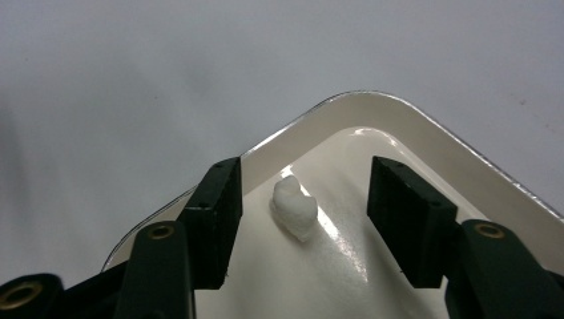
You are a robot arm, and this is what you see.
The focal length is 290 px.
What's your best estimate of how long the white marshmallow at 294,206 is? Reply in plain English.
around 2.1 centimeters
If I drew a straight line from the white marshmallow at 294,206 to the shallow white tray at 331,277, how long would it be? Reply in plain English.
About 3.2 centimeters apart.
